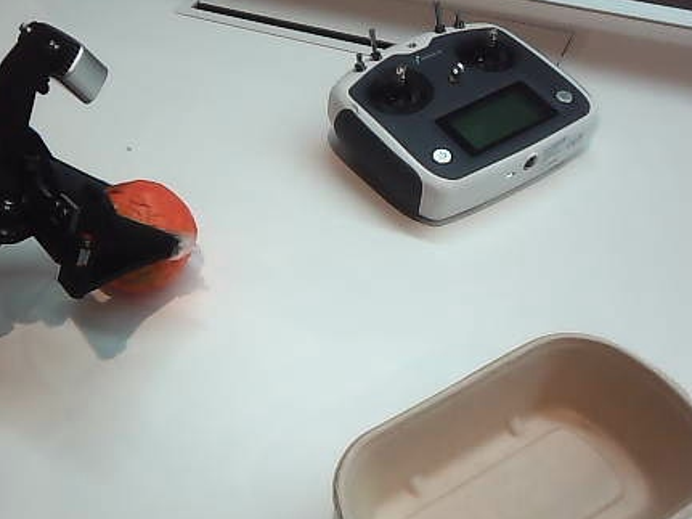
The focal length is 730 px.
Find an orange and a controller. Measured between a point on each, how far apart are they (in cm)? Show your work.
Orange: pixel (145, 201), depth ≈ 46.4 cm
Controller: pixel (455, 116), depth ≈ 53.6 cm
Difference in the image plane ≈ 22.6 cm
Depth difference = 53.6 - 46.4 = 7.2 cm
Straight-line distance = sqrt(difference in the image plane^2 + depth difference^2) = sqrt(22.6^2 + 7.2^2) = 23.7 cm
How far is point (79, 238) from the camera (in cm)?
39.4
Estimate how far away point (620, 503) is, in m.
0.386
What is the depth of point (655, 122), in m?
0.596
